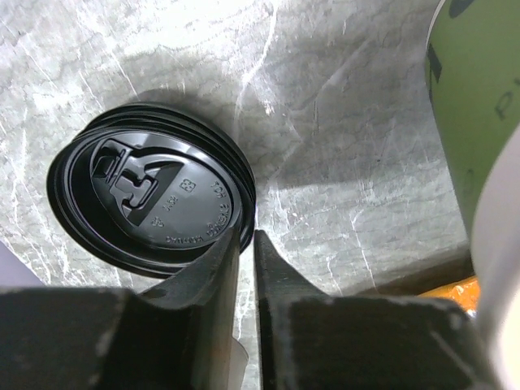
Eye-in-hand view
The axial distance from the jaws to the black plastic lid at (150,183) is 1.0 in.
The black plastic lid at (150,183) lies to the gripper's left.
